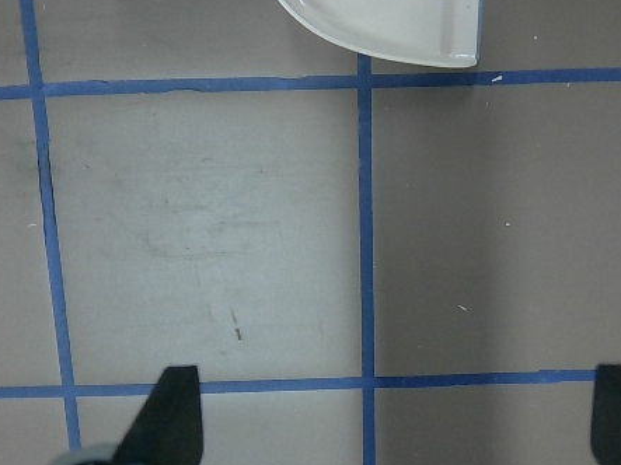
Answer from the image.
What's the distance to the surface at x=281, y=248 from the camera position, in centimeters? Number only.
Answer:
50
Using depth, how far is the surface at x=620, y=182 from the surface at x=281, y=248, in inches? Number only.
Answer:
10
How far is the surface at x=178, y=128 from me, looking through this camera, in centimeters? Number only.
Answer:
48
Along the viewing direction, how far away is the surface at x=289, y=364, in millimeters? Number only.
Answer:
521
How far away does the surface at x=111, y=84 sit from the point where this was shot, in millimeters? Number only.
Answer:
480
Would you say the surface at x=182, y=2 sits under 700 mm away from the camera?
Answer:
Yes.
